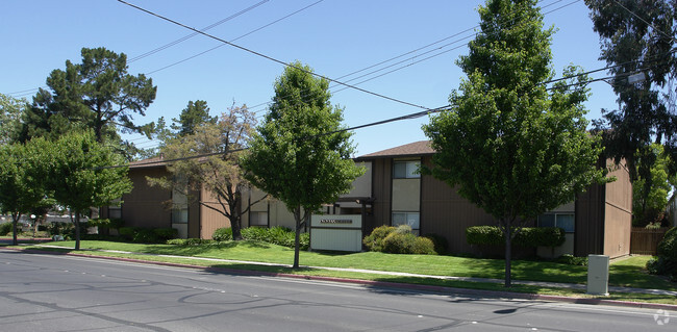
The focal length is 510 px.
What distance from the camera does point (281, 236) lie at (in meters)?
32.6

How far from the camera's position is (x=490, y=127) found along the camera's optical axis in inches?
597

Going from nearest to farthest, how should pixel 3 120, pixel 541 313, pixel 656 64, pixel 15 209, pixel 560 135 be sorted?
pixel 541 313, pixel 560 135, pixel 656 64, pixel 15 209, pixel 3 120

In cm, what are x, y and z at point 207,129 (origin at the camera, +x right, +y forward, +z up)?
(-774, 3048, 216)

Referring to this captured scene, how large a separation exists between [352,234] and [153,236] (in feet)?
53.3

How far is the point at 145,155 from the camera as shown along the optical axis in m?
77.1

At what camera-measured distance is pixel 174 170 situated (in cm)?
3069

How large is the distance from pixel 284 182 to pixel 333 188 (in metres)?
1.99

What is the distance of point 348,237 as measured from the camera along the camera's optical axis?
2908 centimetres

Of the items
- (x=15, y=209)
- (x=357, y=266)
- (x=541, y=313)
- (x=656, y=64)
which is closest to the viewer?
(x=541, y=313)

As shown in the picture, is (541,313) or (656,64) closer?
(541,313)

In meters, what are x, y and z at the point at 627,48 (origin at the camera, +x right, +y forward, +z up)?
(10.65, 18.97, 4.34)

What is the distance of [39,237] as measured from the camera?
45875 millimetres

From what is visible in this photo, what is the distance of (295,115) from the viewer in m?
20.6

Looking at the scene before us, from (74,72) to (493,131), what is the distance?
46296mm

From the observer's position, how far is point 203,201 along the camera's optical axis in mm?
37125

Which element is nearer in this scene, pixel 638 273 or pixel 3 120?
pixel 638 273

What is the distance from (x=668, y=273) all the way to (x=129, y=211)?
37.3 metres

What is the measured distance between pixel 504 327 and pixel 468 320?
0.90 metres

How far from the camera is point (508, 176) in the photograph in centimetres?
1530

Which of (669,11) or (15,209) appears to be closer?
(669,11)

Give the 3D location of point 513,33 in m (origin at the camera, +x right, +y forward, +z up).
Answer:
(5.44, 15.97, 4.10)

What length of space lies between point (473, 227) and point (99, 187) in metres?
22.1
